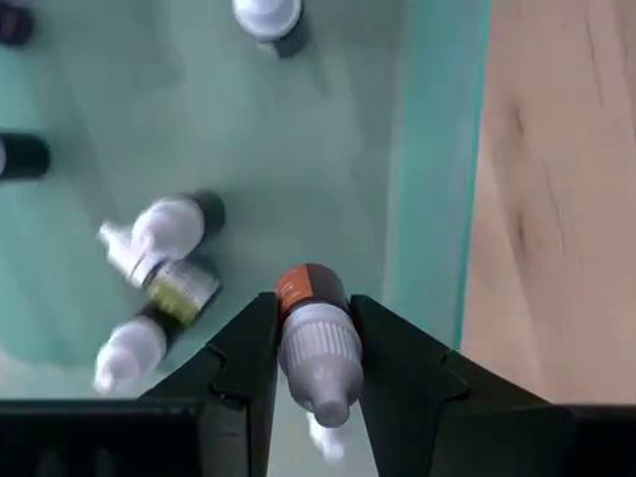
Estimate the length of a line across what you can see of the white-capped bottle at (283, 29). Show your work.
Physical span: about 2.1 cm
Edges: (243, 29), (306, 29)
Apparent span = 306 - 243 = 63 px
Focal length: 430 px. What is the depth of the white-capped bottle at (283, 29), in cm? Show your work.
Depth = focal length * physical span / apparent span = 430 * 2.1 / 63 = 14.3 cm
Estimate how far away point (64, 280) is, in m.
0.17
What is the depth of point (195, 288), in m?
0.15
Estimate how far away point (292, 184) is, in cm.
15.1
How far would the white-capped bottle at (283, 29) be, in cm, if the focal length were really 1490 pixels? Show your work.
Depth = focal length * physical span / apparent span = 1490 * 2.1 / 63 = 49.7 cm
